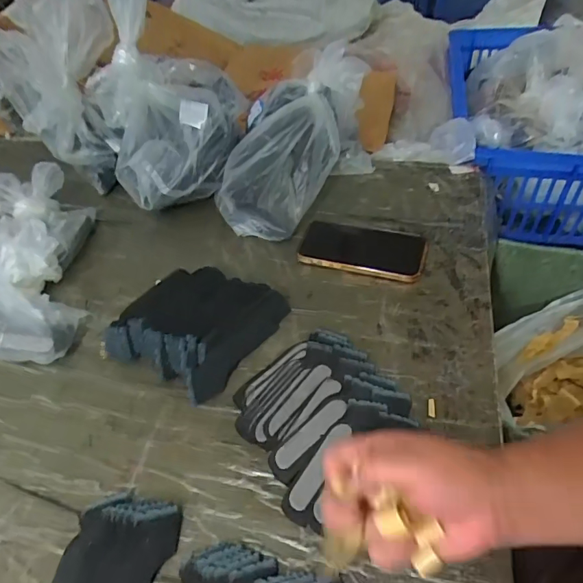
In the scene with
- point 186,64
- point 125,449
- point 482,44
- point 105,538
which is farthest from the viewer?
point 482,44

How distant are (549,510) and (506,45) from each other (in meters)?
0.90

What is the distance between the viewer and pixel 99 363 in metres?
0.49

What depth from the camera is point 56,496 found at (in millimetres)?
398

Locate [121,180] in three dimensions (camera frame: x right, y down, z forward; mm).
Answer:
(-227, -149, 620)

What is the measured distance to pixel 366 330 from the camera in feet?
1.59

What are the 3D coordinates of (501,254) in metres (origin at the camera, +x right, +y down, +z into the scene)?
(0.322, -0.057, 0.715)

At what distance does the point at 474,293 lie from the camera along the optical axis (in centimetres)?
50.4

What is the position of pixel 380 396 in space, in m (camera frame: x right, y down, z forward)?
(0.080, 0.094, 0.418)

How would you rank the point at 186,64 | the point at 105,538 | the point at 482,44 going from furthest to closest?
the point at 482,44, the point at 186,64, the point at 105,538

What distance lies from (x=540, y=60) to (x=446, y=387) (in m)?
0.64

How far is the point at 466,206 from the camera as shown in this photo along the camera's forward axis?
2.001 ft

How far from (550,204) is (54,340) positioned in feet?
2.28

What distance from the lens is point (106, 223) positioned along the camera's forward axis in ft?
2.14

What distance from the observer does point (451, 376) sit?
0.44 meters

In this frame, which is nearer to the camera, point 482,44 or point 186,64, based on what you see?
point 186,64

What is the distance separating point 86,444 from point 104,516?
8.2cm

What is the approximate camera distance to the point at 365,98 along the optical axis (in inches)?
35.10

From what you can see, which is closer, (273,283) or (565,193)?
(273,283)

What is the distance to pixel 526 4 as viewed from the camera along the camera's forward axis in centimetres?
156.2

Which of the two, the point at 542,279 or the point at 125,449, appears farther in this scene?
the point at 542,279

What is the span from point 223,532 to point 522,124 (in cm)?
69.2

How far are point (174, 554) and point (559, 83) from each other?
0.75m
